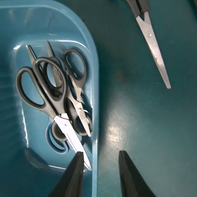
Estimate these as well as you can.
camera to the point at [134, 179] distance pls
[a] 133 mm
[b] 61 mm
[b]

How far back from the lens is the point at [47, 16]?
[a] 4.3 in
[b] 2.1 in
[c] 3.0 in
[a]

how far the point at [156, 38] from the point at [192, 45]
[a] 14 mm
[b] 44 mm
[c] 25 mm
[b]

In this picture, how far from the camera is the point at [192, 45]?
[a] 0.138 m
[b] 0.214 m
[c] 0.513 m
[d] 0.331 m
[a]

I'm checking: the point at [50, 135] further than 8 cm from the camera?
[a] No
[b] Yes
[b]

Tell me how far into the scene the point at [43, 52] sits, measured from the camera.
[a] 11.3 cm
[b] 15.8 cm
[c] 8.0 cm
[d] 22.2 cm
[b]

